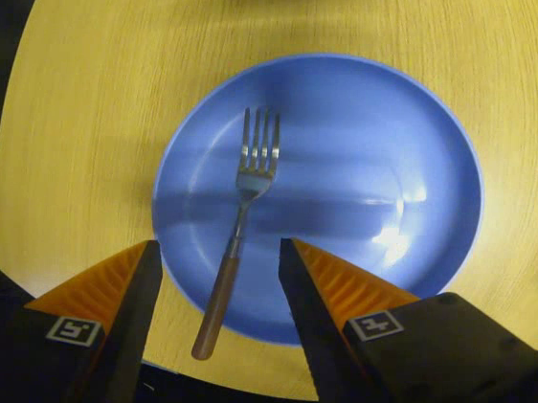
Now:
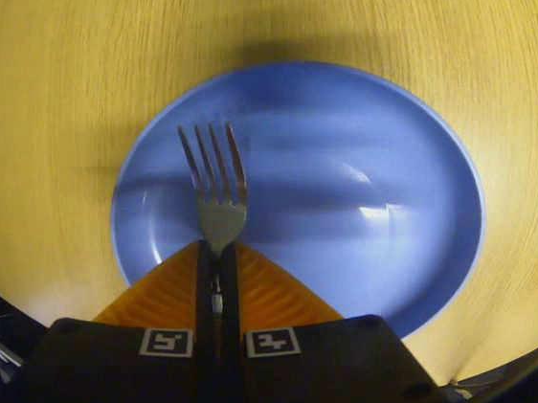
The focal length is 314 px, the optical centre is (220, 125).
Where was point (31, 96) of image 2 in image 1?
[81, 73]
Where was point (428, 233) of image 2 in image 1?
[428, 224]
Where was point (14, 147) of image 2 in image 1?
[55, 119]
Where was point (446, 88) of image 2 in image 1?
[452, 94]
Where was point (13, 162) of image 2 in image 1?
[51, 132]
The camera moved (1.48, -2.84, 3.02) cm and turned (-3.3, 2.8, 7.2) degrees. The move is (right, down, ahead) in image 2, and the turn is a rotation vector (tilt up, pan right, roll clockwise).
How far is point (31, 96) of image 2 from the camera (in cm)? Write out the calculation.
Match in image 1: (81, 73)
Lens distortion: too large to triangulate
Estimated depth ≈ 26.9 cm
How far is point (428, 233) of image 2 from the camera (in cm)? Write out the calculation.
Match in image 1: (428, 224)
Lens distortion: too large to triangulate
Estimated depth ≈ 13.2 cm
